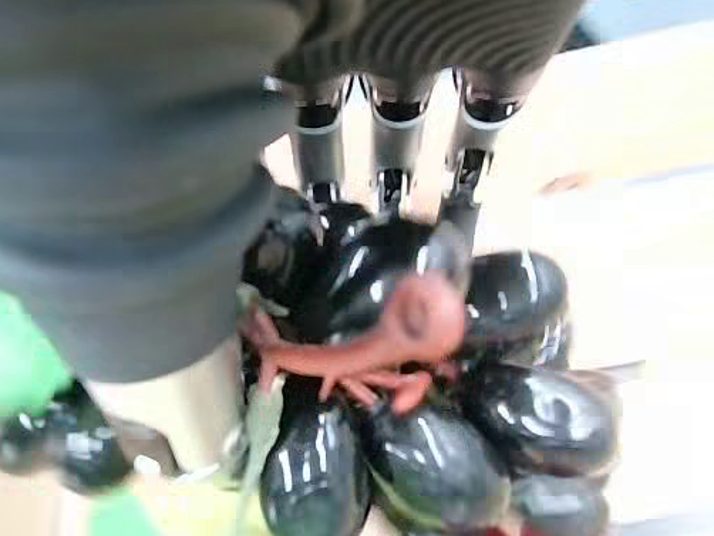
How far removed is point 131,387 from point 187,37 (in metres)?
0.049

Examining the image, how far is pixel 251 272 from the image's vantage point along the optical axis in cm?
8.7

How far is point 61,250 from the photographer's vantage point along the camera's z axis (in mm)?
46

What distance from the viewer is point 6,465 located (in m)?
0.108

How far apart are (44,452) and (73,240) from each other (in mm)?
94

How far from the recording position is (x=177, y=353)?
0.062m

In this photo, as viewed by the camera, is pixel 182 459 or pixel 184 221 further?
pixel 182 459

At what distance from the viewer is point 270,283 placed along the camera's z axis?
0.088m

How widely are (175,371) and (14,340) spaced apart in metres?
0.075

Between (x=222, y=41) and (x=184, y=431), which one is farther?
(x=184, y=431)

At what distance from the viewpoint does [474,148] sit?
0.123 meters

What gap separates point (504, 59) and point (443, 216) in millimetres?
54

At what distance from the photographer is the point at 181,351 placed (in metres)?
0.062

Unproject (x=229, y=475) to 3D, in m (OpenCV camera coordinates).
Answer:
(-0.026, 0.042, 0.086)

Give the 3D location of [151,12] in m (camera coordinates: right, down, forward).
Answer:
(-0.016, -0.020, 0.036)

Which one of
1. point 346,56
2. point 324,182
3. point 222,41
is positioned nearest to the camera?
point 222,41

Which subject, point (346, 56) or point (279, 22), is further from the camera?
point (346, 56)

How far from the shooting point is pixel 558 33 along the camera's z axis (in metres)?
0.076

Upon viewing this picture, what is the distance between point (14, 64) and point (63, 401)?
4.10 inches

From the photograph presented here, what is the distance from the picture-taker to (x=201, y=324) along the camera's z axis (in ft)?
0.198

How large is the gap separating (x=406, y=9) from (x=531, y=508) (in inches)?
5.08

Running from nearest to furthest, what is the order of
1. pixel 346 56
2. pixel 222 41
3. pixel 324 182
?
pixel 222 41, pixel 346 56, pixel 324 182

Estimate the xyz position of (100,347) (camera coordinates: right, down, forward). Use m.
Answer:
(-0.034, 0.011, 0.058)
